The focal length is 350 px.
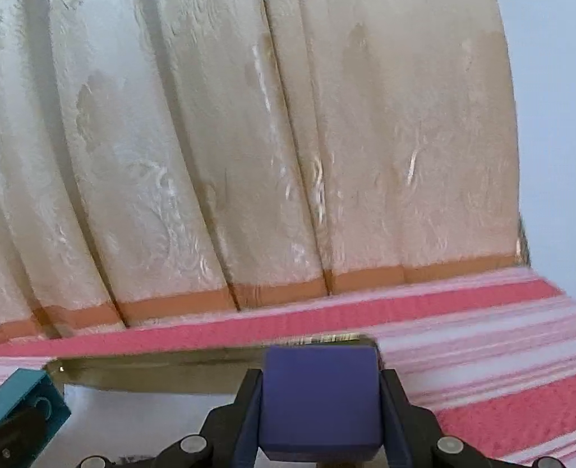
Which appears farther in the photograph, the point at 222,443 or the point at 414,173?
the point at 414,173

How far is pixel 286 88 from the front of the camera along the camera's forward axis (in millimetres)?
318

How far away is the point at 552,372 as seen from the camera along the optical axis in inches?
7.67

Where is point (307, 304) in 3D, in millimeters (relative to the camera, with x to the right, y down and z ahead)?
(21, 79, 378)

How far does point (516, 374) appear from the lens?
20.6cm

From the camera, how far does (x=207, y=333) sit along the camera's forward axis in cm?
35.4

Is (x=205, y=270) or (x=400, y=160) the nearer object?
(x=400, y=160)

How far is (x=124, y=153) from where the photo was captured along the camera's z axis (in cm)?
33.1

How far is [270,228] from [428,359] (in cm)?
20.6

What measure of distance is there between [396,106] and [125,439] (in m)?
0.374

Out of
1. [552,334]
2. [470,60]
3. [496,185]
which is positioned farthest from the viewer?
[496,185]

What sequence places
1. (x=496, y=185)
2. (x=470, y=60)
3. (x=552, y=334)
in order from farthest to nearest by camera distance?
1. (x=496, y=185)
2. (x=470, y=60)
3. (x=552, y=334)

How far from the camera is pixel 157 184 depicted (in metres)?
0.341

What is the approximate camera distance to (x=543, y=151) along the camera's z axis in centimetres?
39.2

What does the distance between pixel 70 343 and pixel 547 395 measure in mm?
525

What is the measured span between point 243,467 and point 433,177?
336 millimetres

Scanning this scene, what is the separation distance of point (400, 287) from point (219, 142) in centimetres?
25.6

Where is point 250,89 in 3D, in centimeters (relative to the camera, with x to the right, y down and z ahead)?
(-3.7, -14.0, 31.3)

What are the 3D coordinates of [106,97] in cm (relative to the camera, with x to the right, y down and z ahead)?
(-19.3, -15.2, 31.2)

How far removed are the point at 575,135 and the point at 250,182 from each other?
48.6 cm

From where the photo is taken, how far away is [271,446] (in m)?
0.091

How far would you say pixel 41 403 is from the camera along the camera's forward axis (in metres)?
0.136

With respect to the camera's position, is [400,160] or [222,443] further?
[400,160]
